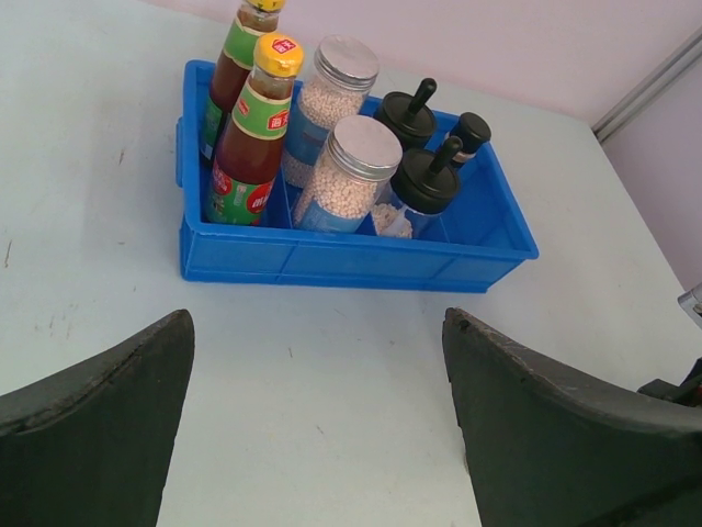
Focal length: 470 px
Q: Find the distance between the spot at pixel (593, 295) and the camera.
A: 62.9 centimeters
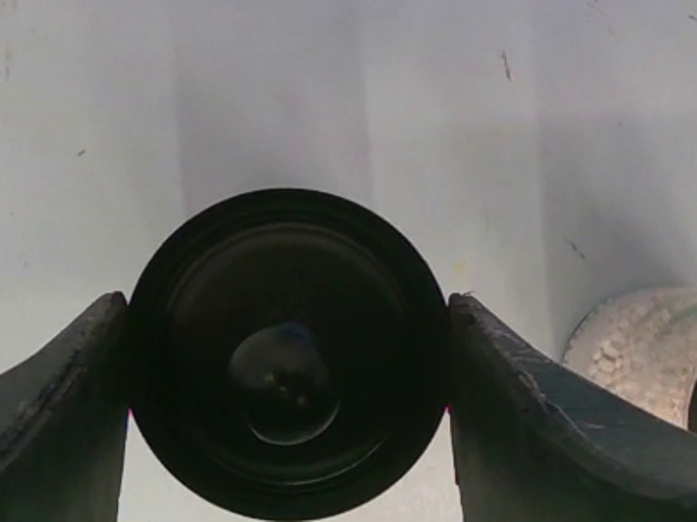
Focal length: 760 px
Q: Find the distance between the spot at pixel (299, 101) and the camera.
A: 26.4 centimeters
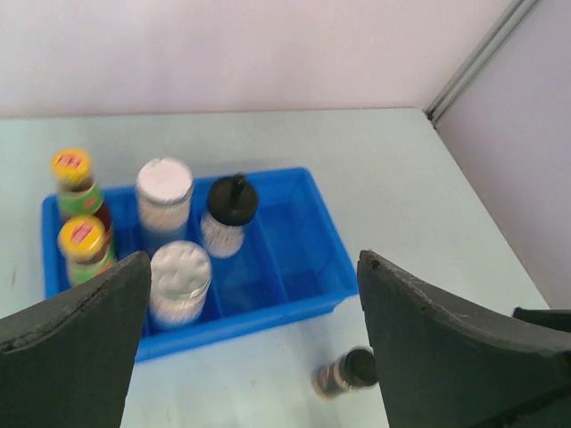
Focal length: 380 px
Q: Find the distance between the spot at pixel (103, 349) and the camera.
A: 9.7 centimeters
